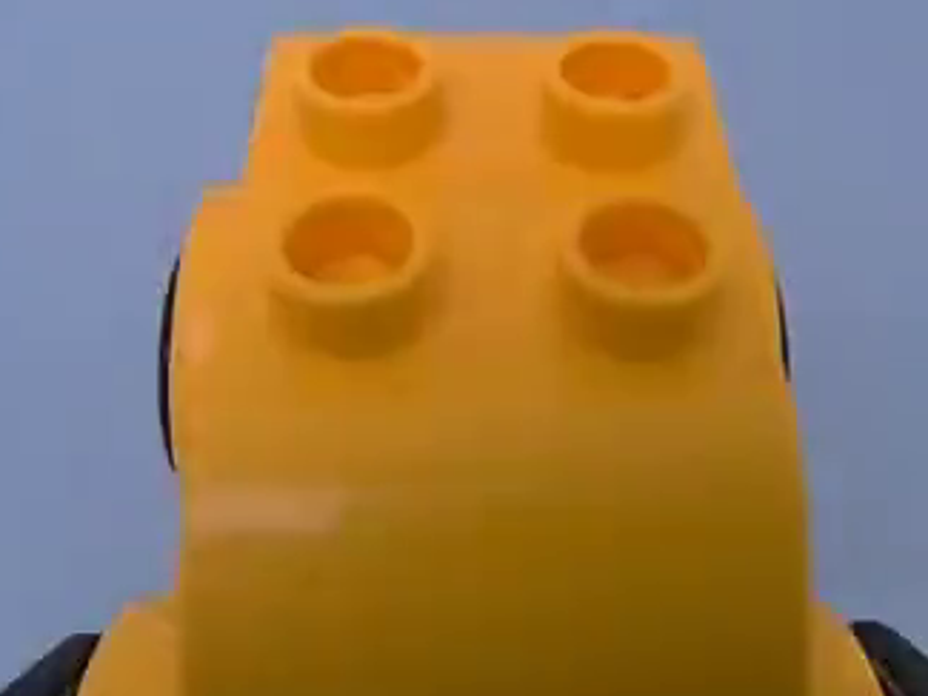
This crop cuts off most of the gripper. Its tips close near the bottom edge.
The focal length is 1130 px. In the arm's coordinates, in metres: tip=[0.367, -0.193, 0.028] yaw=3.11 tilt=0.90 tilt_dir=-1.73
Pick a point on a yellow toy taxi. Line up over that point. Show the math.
Yellow toy taxi: at (492, 643)
Spot straight below the gripper: (488, 694)
Gap right in the image ≈ -0.005 m
Gap up in the image ≈ 0.000 m
Image right, in the arm's axes = (cos(yaw), sin(yaw)) = (cos(3.11), sin(3.11)) = (-1.000, 0.032)
Image up, in the arm's axes = (-sin(yaw), cos(yaw)) = (-0.032, -1.000)
Move = gap right × image right + gap up × image up = -0.005 × (-1.000, 0.032) + 0.000 × (-0.032, -1.000) = (0.005, 0.000) m
Target = tip + move = (0.367, -0.193) + (0.005, 0.000) = (0.372, -0.193) m
Distance to move = √(0.005² + 0.000²) = 0.005 m
Lined up before the move (within 0.02 m)? 0.005 < 0.02, so yes
